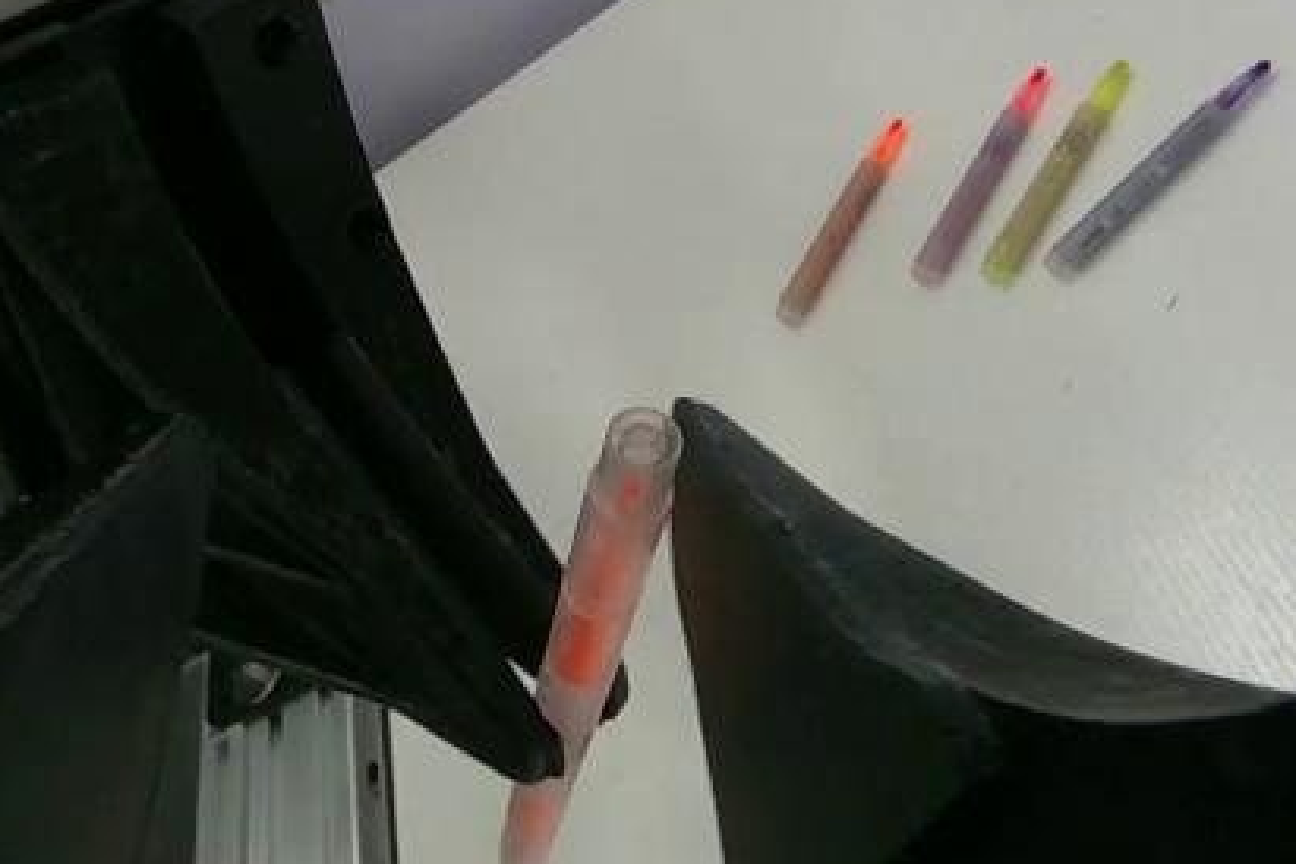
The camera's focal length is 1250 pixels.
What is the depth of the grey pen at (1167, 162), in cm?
42.9
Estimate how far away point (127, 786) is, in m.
0.111
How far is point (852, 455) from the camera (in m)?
0.450
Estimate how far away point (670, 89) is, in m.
0.657
